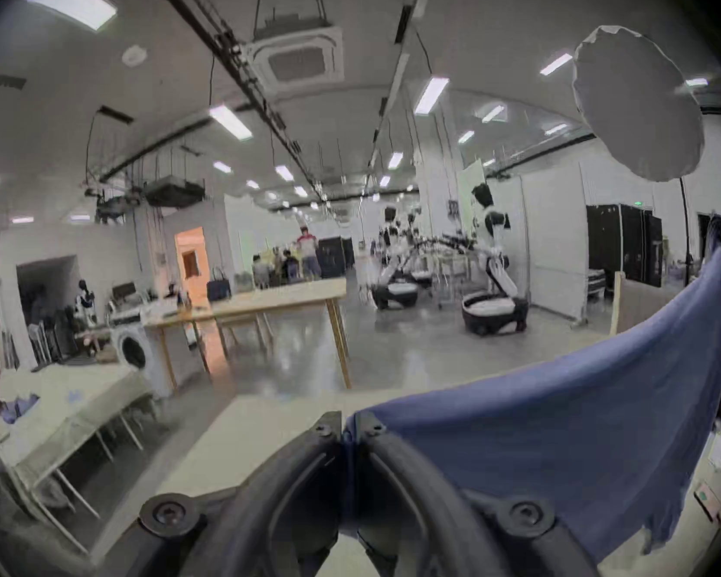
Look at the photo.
Operator: Which is nearer to the camera, would you say: the surface at <383, 368> or the surface at <162, 473>?
Robot: the surface at <162, 473>
Operator: How far back from the lens is the surface at <417, 126>? Report lengths in m. Roughly is fine.
Robot: 5.0 m
Operator: Find out if the surface at <522, 232> is farther than 1 m from the camera
Reply YES or NO.
Robot: YES
